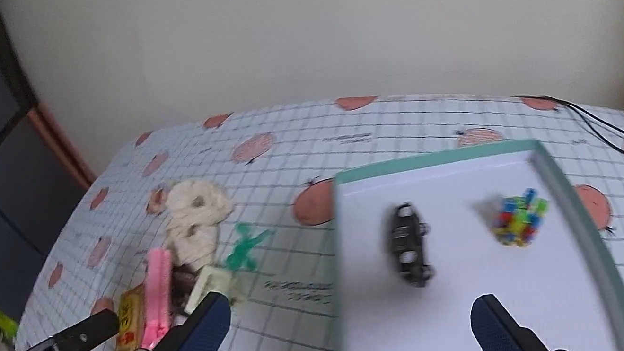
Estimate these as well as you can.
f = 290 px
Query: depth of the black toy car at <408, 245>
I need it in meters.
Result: 0.221 meters.
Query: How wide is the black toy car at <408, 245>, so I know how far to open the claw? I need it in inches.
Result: 1.2 inches.
